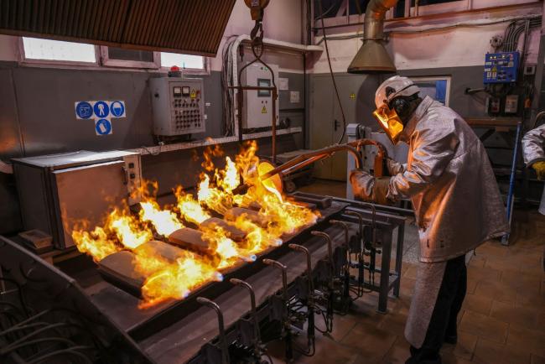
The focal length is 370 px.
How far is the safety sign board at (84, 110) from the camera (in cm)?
384.0
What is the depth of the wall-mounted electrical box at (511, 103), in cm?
532.8
